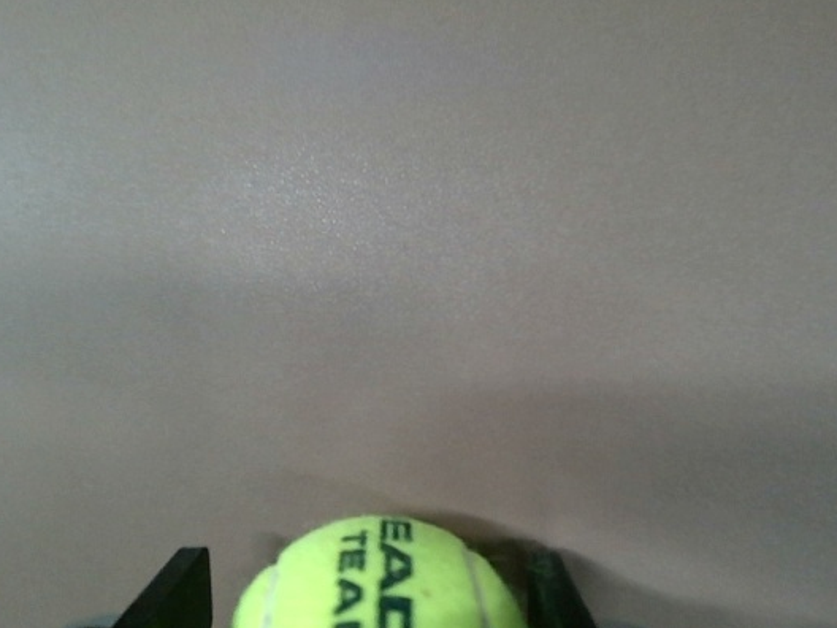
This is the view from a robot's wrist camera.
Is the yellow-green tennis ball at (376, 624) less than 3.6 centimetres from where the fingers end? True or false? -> false
